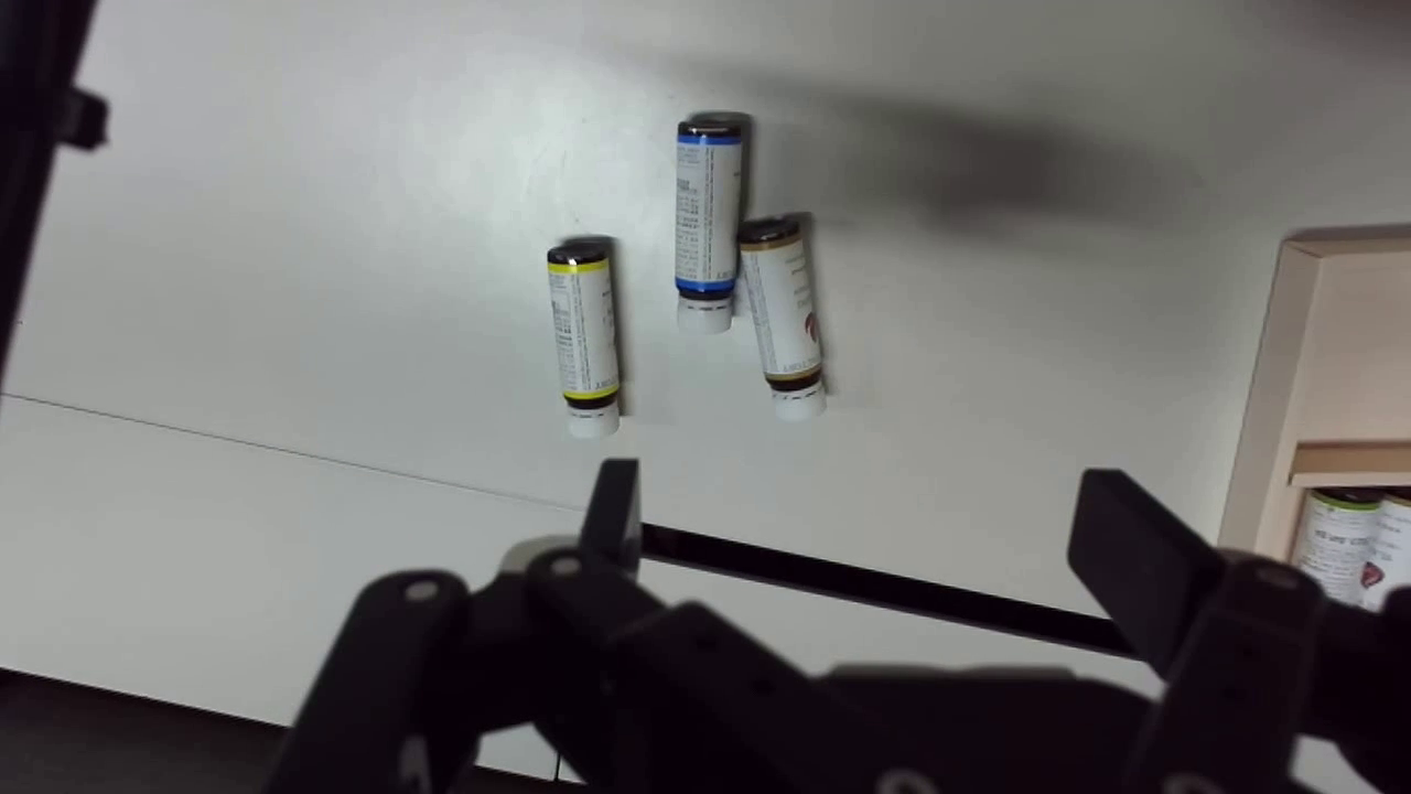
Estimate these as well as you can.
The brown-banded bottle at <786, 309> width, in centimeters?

around 2.5 cm

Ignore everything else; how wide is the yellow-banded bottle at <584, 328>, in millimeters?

around 23 mm

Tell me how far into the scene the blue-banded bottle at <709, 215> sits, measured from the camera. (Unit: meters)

around 0.297 m

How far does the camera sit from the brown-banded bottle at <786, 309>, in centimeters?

around 30.8 cm

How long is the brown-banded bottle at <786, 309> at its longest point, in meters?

around 0.080 m

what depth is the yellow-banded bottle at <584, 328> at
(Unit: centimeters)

around 31.9 cm

